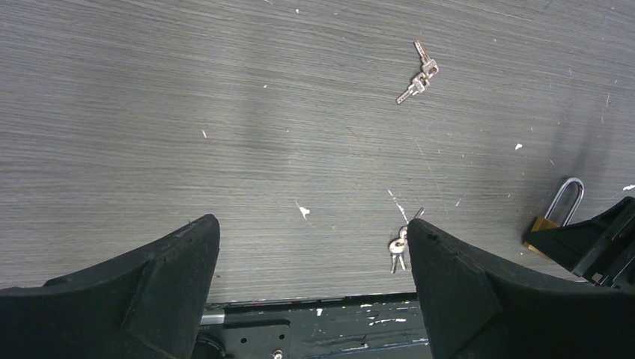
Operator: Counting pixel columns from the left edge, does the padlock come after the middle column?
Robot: yes
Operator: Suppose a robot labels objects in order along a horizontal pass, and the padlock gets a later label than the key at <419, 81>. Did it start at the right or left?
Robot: left
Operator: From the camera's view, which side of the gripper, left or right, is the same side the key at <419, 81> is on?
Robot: right
